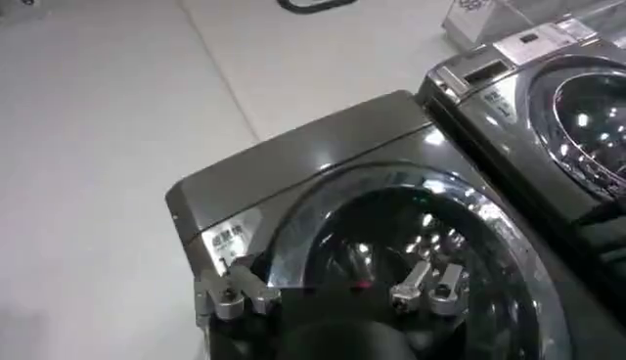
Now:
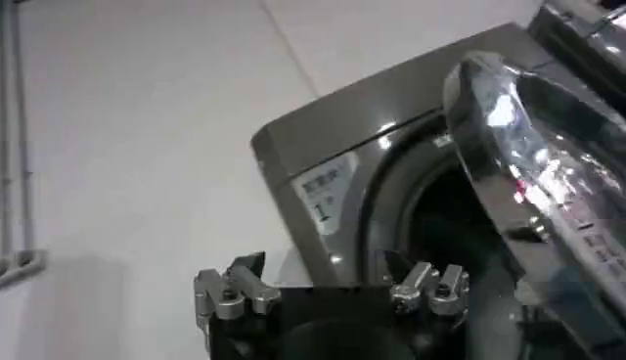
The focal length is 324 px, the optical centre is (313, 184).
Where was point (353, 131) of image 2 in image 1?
[260, 187]
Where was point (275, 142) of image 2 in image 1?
[187, 197]
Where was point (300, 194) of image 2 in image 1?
[208, 247]
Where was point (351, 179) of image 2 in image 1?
[254, 233]
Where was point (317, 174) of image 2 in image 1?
[224, 228]
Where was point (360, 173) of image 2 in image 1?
[262, 228]
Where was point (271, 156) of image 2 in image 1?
[182, 210]
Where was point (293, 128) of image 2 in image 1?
[205, 184]
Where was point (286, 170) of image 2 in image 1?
[197, 224]
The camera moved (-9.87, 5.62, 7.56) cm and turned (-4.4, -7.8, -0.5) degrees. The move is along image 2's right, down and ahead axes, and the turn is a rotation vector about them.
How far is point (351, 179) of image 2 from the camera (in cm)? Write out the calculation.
Same point in image 1: (254, 233)
Lens distortion: small
Corrected for the turn = (254, 233) rotated by (4.4, 7.8, 0.5) degrees = (299, 207)
Shift in x = 299 - 351 = -52 px
Pixels from centre = 299 - 313 = -14 px
Depth = (focal length × move right - pixels from centre × move ahead) / shift = (324 × (-9.87) - (-14) × 7.56) / (-52) = (-3197.88 - (-105.84)) / (-52) = -3092.04 / (-52) = 59.5 cm
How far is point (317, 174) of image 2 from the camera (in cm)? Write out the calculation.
Same point in image 1: (224, 228)
Lens distortion: small
Corrected for the turn = (224, 228) rotated by (4.4, 7.8, 0.5) degrees = (270, 201)
Shift in x = 270 - 317 = -47 px
Pixels from centre = 270 - 313 = -43 px
Depth = (focal length × move right - pixels from centre × move ahead) / shift = (324 × (-9.87) - (-43) × 7.56) / (-47) = (-3197.88 - (-325.08)) / (-47) = -2872.8 / (-47) = 61.1 cm
